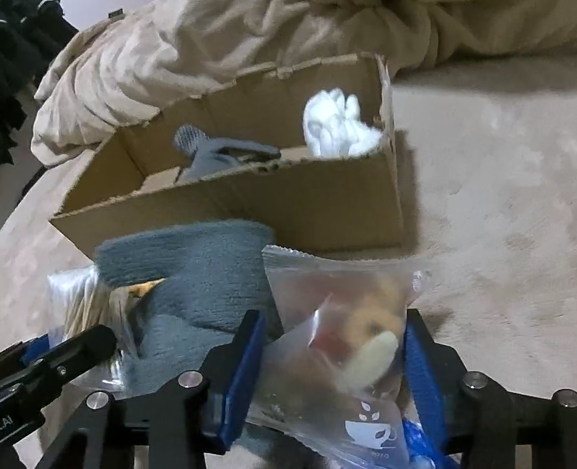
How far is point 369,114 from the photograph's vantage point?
22.5cm

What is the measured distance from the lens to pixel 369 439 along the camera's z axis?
9.2cm

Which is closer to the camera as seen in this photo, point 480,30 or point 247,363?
point 247,363

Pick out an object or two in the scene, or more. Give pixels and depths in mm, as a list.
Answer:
- grey sock [197,275]: 157 mm
- open cardboard box [310,201]: 153 mm

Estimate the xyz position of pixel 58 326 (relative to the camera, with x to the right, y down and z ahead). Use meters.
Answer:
(-0.134, 0.052, 0.150)

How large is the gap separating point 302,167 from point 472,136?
15.1cm

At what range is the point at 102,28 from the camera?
66.1 cm

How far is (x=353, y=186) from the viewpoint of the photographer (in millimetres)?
141

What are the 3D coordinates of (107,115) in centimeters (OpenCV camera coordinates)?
(-30.8, -19.3, 46.5)

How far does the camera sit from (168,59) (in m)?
0.352

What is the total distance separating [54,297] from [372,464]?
0.183 metres

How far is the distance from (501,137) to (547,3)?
232 millimetres

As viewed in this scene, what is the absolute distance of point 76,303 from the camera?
151 millimetres

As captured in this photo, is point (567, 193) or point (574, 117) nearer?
point (567, 193)

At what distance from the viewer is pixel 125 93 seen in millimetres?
425

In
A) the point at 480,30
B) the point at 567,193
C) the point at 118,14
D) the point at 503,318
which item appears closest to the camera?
the point at 503,318

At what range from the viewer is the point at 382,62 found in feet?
0.605

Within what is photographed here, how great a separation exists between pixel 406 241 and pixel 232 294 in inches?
3.74
